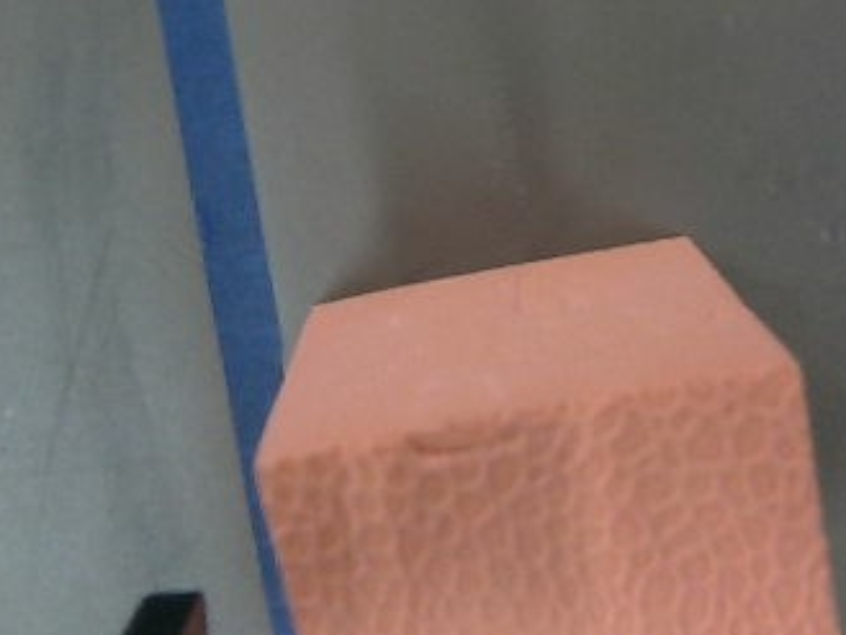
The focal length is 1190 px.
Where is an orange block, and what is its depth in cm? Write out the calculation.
Position in the image: (541, 494)
Endpoints: (291, 596), (818, 509)
Apparent size = sqrt((818 - 291)^2 + (596 - 509)^2) = 534 px
Physical size ≈ 5.9 cm
Depth = focal length * physical size / apparent size = 1190 * 5.9 / 534 = 13.1 cm
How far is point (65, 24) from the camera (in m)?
0.18
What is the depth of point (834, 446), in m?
0.19
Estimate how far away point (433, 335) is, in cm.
16.1
